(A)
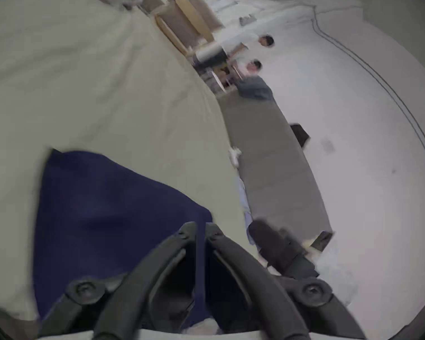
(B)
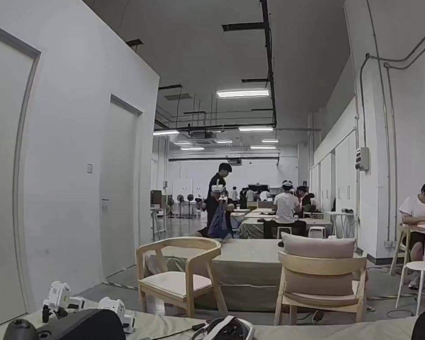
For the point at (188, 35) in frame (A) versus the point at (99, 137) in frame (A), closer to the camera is the point at (99, 137) in frame (A).
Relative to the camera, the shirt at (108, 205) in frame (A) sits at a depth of 0.184 meters.
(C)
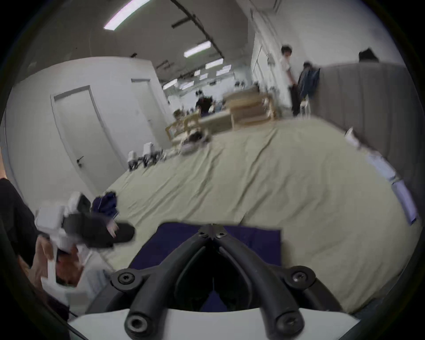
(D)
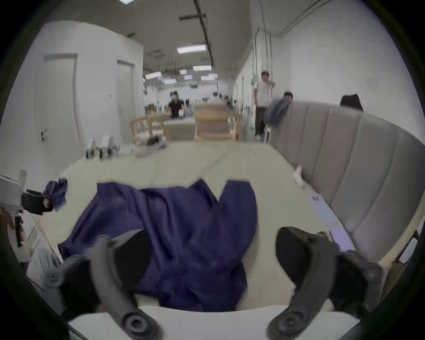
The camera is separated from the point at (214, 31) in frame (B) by 6.076 meters.
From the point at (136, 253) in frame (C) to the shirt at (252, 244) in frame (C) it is 0.334 meters.
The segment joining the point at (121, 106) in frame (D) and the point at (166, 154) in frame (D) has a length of 2.924 meters.
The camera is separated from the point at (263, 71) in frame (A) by 2.775 meters.
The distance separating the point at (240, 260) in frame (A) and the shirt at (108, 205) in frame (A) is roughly 0.191 meters.
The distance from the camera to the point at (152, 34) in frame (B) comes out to 6.192 meters.
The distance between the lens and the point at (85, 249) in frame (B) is 2.547 meters.
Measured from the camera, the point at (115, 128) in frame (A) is 0.245 meters away.
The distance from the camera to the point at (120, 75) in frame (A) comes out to 0.283 meters.
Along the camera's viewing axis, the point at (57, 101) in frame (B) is 2.198 meters out.
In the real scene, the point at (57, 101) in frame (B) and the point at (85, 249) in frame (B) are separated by 1.556 meters, point to point.
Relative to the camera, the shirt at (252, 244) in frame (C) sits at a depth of 0.203 meters.
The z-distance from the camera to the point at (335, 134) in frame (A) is 1.755 meters.
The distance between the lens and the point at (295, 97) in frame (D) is 2.231 meters.
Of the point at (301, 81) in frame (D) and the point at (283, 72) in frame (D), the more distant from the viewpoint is the point at (283, 72) in frame (D).
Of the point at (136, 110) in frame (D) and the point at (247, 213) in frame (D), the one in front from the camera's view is the point at (247, 213) in frame (D).
